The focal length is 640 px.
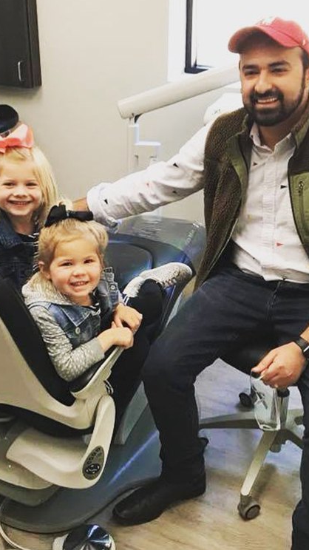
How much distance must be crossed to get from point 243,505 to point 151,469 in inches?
11.1

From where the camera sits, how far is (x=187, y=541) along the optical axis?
5.25ft

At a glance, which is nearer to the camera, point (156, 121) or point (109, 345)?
point (109, 345)

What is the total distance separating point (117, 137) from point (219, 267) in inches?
48.2

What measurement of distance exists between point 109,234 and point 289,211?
0.68 meters

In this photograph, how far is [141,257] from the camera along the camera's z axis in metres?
1.96

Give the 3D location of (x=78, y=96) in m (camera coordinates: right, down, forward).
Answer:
(-0.33, -0.78, 2.81)

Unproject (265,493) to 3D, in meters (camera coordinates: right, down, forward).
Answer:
(0.30, 0.60, 1.75)

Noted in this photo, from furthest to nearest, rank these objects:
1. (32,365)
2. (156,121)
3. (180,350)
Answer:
1. (156,121)
2. (180,350)
3. (32,365)

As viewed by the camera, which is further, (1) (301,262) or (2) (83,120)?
(2) (83,120)

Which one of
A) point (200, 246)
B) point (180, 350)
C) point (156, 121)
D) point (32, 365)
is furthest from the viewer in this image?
point (156, 121)

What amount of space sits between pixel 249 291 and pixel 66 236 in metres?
0.55

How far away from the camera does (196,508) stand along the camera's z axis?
5.57ft

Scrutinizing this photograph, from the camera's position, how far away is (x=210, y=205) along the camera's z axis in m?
1.73

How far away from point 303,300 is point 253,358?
19 cm

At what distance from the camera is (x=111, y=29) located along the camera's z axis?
2614 millimetres

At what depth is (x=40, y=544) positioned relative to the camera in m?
1.59

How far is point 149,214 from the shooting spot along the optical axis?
240cm

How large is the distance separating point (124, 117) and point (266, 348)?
3.24 ft

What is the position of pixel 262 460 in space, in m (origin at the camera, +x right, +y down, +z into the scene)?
(0.29, 0.51, 1.75)

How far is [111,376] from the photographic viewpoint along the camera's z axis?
1.61 meters

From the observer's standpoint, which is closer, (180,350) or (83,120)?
(180,350)

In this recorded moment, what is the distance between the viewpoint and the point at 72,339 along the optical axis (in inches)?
53.8
